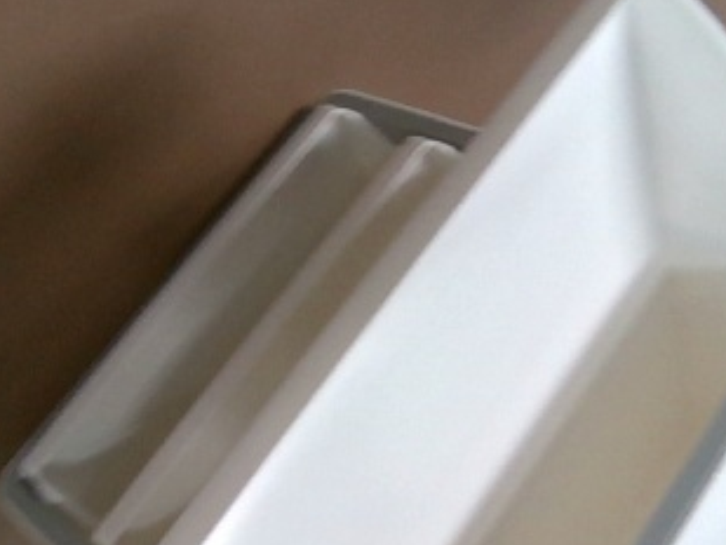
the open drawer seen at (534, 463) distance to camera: 14.8 in
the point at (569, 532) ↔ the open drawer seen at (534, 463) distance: 1.3 in
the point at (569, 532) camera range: 14.1 in
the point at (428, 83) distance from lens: 23.3 in
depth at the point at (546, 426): 14.9 in
